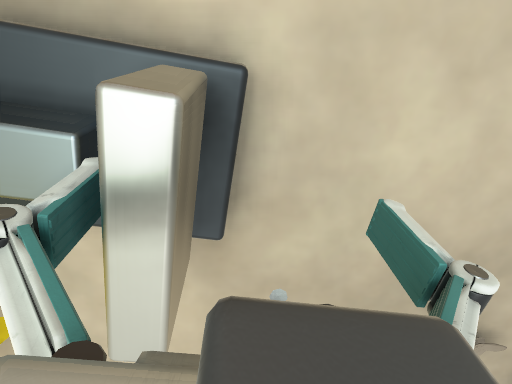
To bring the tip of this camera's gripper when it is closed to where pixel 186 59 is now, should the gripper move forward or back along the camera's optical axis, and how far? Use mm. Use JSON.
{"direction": "forward", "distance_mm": 38}

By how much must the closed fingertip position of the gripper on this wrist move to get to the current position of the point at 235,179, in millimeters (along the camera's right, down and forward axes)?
(-16, -16, 119)

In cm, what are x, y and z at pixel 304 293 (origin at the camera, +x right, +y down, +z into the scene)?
(5.6, 11.8, 35.8)

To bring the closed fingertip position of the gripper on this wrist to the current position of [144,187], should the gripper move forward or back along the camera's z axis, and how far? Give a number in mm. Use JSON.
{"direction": "back", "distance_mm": 56}

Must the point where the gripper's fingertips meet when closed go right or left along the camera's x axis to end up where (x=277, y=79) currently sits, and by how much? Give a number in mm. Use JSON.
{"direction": "right", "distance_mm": 21}

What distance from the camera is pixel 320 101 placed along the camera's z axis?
26.3 centimetres

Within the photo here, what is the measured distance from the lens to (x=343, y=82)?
10.13 inches

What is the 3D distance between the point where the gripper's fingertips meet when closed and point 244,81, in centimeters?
9.5

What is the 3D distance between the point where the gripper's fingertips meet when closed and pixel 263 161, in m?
0.117

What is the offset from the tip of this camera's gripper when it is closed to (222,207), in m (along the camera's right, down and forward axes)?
(-0.025, 0.009, 0.089)

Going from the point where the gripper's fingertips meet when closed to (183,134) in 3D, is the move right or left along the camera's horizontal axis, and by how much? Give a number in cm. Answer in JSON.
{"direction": "left", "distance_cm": 2.3}

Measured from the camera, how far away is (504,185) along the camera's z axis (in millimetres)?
307

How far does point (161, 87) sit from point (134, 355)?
0.435 feet

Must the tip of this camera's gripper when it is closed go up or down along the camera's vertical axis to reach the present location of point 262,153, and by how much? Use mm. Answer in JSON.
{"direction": "up", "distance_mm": 39}

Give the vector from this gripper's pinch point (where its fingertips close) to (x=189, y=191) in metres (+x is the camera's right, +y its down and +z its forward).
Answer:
(-0.032, -0.004, -0.007)

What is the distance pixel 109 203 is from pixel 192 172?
0.055 metres

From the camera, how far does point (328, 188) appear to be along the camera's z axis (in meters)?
0.300

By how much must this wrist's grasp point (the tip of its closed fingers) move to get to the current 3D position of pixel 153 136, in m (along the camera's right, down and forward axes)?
(-0.032, -0.023, -0.064)

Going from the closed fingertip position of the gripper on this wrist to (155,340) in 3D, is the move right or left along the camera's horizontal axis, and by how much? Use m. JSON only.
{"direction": "left", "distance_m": 0.046}

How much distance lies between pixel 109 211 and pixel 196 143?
63 millimetres
